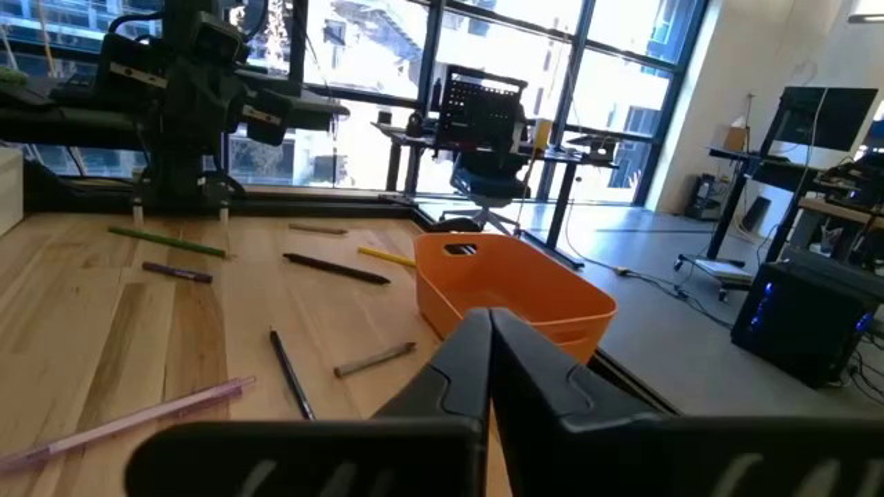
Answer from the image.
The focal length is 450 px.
**Seen from in front of a backlit sign showing this photo, does the black pen located at 296,388 appear to the left or right of the pink pencil located at 35,454?**
right

**If a caption for this image read 'the black pen located at 296,388 is on the left, the pink pencil located at 35,454 is on the right', would the caption contain an error?**
yes

